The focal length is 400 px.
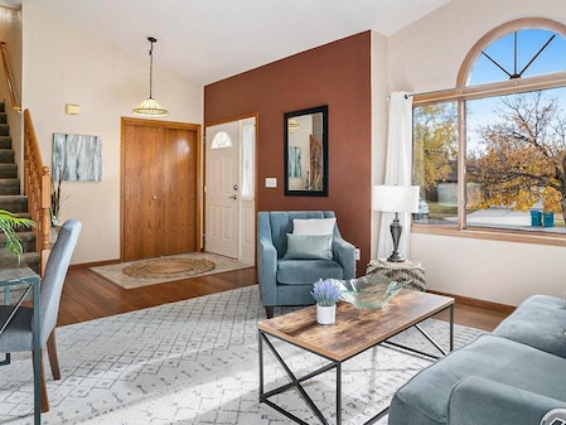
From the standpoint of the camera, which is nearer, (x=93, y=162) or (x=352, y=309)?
(x=352, y=309)

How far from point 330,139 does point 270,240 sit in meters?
1.55

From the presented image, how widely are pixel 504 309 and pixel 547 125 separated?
1672 millimetres

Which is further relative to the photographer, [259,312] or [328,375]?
[259,312]

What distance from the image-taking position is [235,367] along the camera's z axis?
2542 millimetres

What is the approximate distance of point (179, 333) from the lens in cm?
313

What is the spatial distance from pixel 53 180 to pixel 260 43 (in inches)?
124

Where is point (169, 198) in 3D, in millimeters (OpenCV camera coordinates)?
(-1791, -225, 6422)

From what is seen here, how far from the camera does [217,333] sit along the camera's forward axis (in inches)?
123

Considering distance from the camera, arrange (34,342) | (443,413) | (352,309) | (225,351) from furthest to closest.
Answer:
(225,351)
(352,309)
(34,342)
(443,413)

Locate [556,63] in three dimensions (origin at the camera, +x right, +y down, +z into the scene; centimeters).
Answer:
(231, -126, 334)

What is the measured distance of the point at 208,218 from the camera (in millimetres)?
6695

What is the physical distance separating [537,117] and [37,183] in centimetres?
480

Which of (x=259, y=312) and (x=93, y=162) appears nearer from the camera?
(x=259, y=312)

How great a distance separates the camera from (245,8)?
4.21 m

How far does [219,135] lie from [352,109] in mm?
2668

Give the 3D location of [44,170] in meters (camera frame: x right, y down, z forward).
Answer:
(-2.21, -0.39, 3.79)

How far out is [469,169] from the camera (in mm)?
3965

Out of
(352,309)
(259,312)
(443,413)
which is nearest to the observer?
(443,413)

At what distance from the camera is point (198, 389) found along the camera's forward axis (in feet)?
7.47

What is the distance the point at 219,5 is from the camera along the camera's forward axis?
4.24 metres

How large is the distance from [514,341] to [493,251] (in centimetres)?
207

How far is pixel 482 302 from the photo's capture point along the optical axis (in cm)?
378
